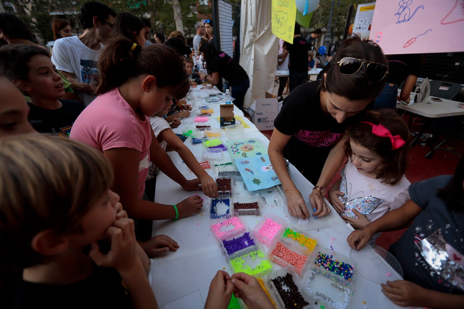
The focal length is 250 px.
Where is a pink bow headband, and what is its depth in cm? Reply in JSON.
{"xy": [386, 134], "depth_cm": 69.8}
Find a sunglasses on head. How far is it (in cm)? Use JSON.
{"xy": [357, 65], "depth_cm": 63.7}
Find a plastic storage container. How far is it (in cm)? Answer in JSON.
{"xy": [251, 261], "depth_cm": 61.8}
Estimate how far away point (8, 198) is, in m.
0.31
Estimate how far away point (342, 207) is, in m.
0.86
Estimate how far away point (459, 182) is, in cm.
54.8
